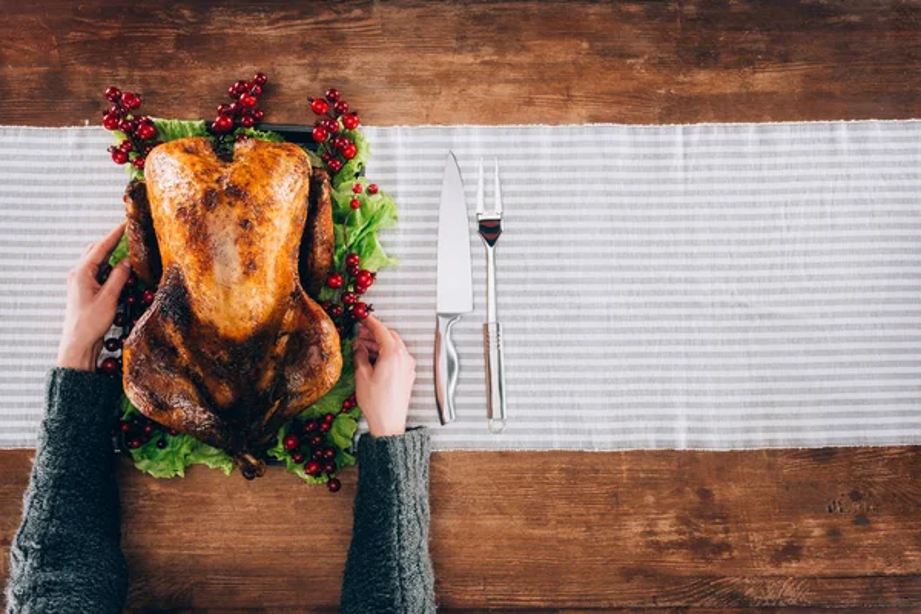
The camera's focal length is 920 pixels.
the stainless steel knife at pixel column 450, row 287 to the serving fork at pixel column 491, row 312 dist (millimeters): 60
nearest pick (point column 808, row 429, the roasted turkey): roasted turkey
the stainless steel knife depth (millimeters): 1138
